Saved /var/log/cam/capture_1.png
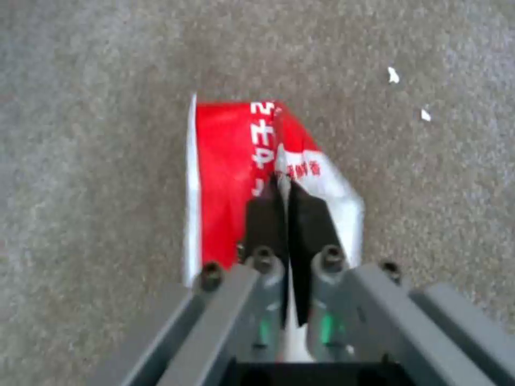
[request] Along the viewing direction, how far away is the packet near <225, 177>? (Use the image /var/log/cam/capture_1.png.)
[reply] 0.156 m
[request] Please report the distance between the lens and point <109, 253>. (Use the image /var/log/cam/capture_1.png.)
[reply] 0.163 m
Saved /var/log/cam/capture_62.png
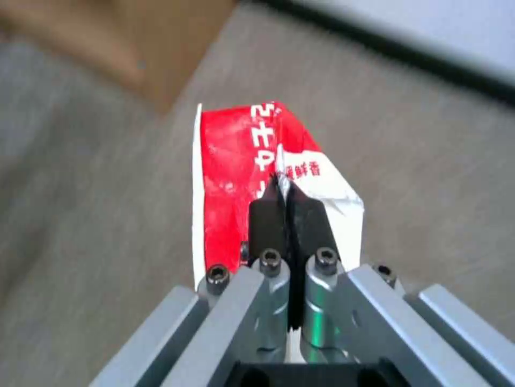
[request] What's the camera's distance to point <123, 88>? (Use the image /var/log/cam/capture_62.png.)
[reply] 0.510 m
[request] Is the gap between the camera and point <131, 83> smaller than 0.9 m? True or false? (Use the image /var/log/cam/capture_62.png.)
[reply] True
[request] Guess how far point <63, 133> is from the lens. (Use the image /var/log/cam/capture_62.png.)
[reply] 0.478 m
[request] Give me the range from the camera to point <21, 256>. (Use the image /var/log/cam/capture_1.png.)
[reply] 0.162 m
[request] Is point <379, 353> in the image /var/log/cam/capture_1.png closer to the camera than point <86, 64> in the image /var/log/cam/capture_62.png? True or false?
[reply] True
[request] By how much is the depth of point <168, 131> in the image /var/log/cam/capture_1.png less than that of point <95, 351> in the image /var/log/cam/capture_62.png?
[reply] 0.185 m
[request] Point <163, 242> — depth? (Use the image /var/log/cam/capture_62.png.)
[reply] 0.420 m
